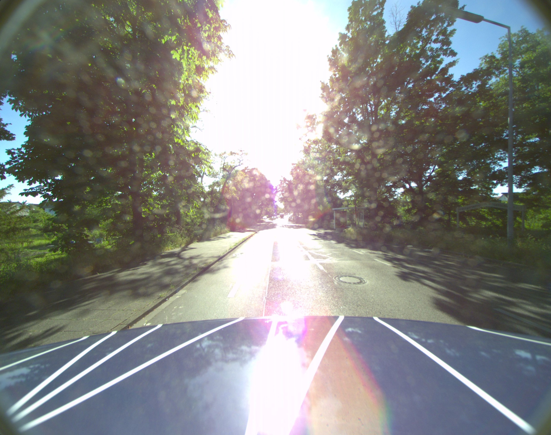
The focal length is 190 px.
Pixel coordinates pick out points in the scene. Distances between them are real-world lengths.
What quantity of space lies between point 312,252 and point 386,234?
6956 millimetres

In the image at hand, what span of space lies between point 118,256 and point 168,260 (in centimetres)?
160

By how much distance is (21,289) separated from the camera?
405cm

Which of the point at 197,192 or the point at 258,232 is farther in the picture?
the point at 258,232

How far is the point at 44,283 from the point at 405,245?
1348cm

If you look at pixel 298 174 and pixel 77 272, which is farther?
pixel 298 174

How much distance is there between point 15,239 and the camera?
27.3ft

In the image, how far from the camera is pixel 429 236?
1043 centimetres

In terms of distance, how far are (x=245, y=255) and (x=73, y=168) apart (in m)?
7.86

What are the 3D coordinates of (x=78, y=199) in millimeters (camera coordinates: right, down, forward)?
(-7012, -706, 6868)

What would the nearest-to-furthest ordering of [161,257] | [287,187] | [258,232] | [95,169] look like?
[95,169] → [161,257] → [258,232] → [287,187]

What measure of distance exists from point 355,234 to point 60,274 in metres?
13.8

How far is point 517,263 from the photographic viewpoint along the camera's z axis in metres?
5.84

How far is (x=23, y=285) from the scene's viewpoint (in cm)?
415

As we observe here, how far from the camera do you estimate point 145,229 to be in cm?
1121

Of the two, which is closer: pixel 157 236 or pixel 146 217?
pixel 157 236

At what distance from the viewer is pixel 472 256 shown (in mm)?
7065

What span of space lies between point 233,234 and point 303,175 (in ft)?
49.8

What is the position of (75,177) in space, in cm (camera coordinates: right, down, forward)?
(-759, -161, 732)

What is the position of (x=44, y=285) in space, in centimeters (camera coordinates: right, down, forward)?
(-519, 148, 433)

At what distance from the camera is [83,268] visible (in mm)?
5328

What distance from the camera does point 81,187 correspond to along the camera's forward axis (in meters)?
6.97

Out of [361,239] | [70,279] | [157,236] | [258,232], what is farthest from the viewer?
[258,232]
